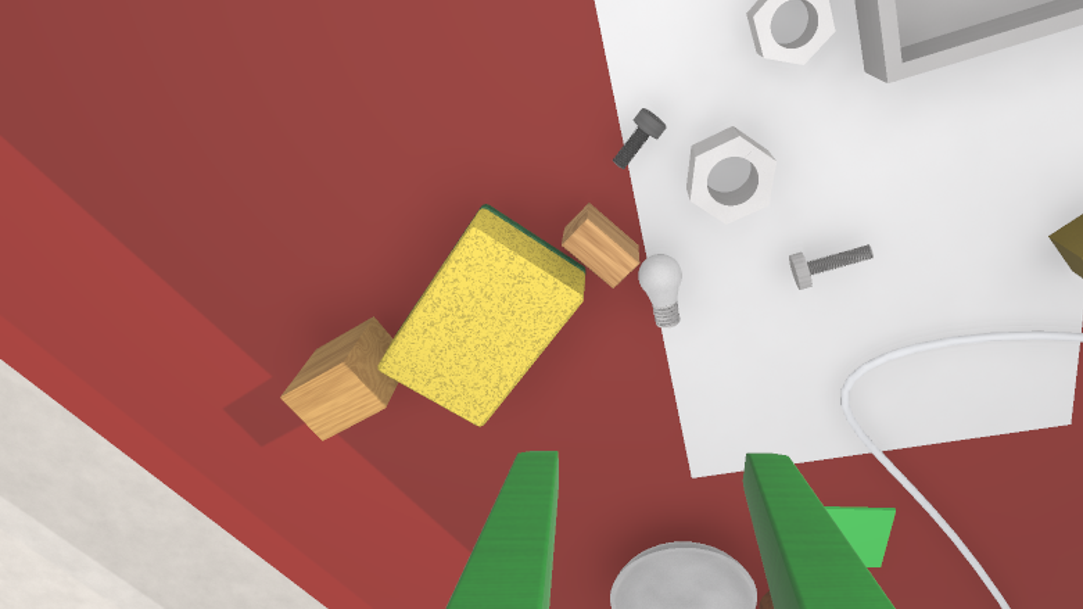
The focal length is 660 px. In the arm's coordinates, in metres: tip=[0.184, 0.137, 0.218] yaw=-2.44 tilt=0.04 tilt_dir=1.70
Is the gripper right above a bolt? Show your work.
Bolt: at (639, 136)
Where the gripper would land: (629, 152)
Error right in the picture ≈ 0.006 m
Error up in the picture ≈ 0.008 m
Picture right, in the arm's axes = (cos(yaw), sin(yaw)) = (cos(-2.44), sin(-2.44)) = (-0.764, -0.645)
Picture up, in the arm's axes = (-sin(yaw), cos(yaw)) = (0.645, -0.764)
Move = error right × picture right + error up × picture up = 0.006 × (-0.764, -0.645) + 0.008 × (0.645, -0.764) = (0.001, -0.010) m
New position = tip + move = (0.184, 0.137) + (0.001, -0.010) = (0.185, 0.127) m
Length of the move = √(0.001² + (-0.010)²) = 0.010 m
Lined up (within 0.02 m)? 0.010 < 0.02, so yes
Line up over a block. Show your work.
Block: at (601, 246)
Where the gripper would land: (629, 152)
Error right in the picture ≈ -0.013 m
Error up in the picture ≈ -0.044 m
Picture right, in the arm's axes = (cos(yaw), sin(yaw)) = (cos(-2.44), sin(-2.44)) = (-0.764, -0.645)
Picture up, in the arm's axes = (-sin(yaw), cos(yaw)) = (0.645, -0.764)
Move = error right × picture right + error up × picture up = -0.013 × (-0.764, -0.645) + (-0.044) × (0.645, -0.764) = (-0.018, 0.042) m
New position = tip + move = (0.184, 0.137) + (-0.018, 0.042) = (0.166, 0.179) m
Length of the move = √((-0.018)² + 0.042²) = 0.046 m
Lined up to begin with (within 0.02 m)? 0.046 ≥ 0.02, so no
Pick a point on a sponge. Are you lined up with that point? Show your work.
Sponge: at (484, 316)
Where the gripper would land: (629, 152)
Error right in the picture ≈ -0.072 m
Error up in the picture ≈ -0.079 m
Picture right, in the arm's axes = (cos(yaw), sin(yaw)) = (cos(-2.44), sin(-2.44)) = (-0.764, -0.645)
Picture up, in the arm's axes = (-sin(yaw), cos(yaw)) = (0.645, -0.764)
Move = error right × picture right + error up × picture up = -0.072 × (-0.764, -0.645) + (-0.079) × (0.645, -0.764) = (0.004, 0.107) m
New position = tip + move = (0.184, 0.137) + (0.004, 0.107) = (0.188, 0.244) m
Length of the move = √(0.004² + 0.107²) = 0.107 m
Lined up (within 0.02 m)? 0.107 ≥ 0.02, so no
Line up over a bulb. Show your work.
Bulb: at (662, 287)
Where the gripper would land: (629, 152)
Error right in the picture ≈ 0.019 m
Error up in the picture ≈ -0.067 m
Picture right, in the arm's axes = (cos(yaw), sin(yaw)) = (cos(-2.44), sin(-2.44)) = (-0.764, -0.645)
Picture up, in the arm's axes = (-sin(yaw), cos(yaw)) = (0.645, -0.764)
Move = error right × picture right + error up × picture up = 0.019 × (-0.764, -0.645) + (-0.067) × (0.645, -0.764) = (-0.058, 0.039) m
New position = tip + move = (0.184, 0.137) + (-0.058, 0.039) = (0.126, 0.176) m
Length of the move = √((-0.058)² + 0.039²) = 0.070 m
Lined up to begin with (within 0.02 m)? 0.070 ≥ 0.02, so no
